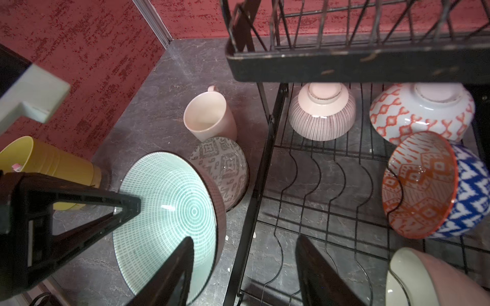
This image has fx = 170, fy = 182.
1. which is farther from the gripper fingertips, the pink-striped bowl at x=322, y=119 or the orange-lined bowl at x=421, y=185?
the orange-lined bowl
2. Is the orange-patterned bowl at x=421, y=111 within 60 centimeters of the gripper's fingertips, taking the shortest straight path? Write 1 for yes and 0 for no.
1
